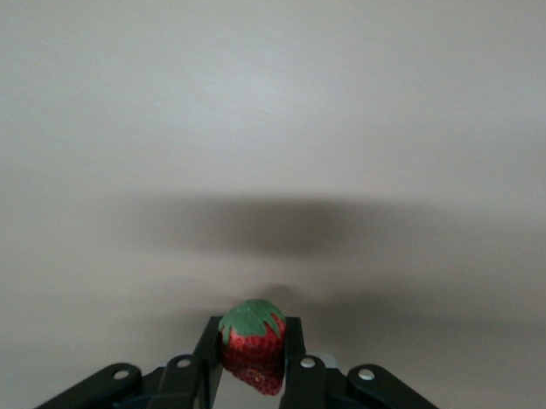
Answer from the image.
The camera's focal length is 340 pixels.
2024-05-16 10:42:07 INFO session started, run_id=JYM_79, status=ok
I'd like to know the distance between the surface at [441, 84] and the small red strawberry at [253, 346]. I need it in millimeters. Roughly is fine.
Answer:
152 millimeters
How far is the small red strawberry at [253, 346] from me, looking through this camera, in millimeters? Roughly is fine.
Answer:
129 millimeters
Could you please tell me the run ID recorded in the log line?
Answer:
The run ID is JYM_79.
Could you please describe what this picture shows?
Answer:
A red strawberry with a green leafy top is held between black gripper jaws in front of a plain, pale, blurry background with soft shadows.
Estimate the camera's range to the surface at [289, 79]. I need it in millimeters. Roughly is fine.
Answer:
169 millimeters
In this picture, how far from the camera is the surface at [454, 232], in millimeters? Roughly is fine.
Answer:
178 millimeters
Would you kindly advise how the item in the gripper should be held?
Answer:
Gently, without squeezing hard
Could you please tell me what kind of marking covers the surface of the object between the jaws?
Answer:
Small seed-like specks
